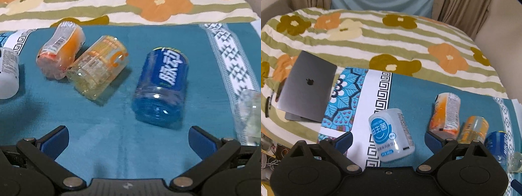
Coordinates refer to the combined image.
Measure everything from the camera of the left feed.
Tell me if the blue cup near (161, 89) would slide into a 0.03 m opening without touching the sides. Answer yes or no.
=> No
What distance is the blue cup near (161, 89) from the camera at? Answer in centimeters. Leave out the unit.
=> 20.8
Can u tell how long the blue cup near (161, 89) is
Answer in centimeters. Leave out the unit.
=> 10.5
